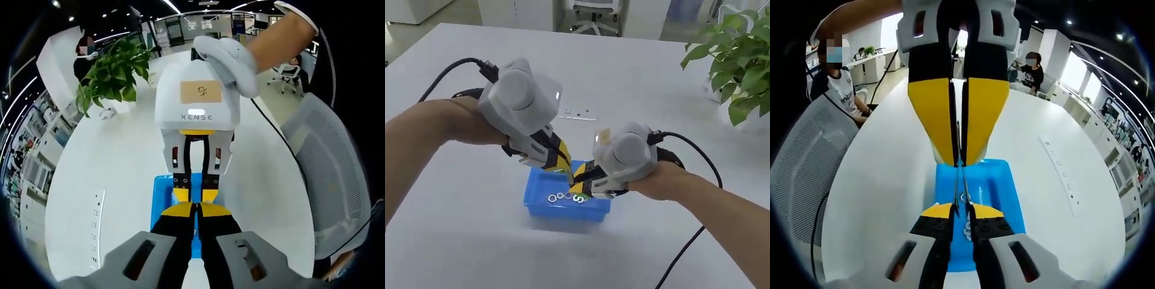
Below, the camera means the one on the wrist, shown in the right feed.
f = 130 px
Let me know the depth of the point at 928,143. ~0.286 metres.
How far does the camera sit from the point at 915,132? ~0.305 metres.
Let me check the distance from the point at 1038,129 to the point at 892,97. ~0.578 metres.
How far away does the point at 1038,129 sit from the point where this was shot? ~0.417 metres.
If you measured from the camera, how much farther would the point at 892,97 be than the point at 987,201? ~0.211 metres.
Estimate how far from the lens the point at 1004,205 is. ~0.192 metres.
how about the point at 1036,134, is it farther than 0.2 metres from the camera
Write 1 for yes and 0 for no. 1
